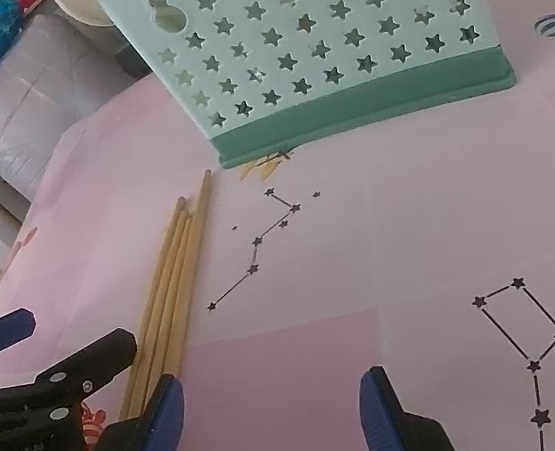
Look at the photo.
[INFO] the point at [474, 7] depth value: 0.182 m
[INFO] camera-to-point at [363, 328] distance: 0.159 m
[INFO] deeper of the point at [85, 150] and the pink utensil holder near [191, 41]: no pink utensil holder in view
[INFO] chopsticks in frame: true
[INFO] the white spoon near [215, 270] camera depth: white spoon not visible
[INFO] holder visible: true
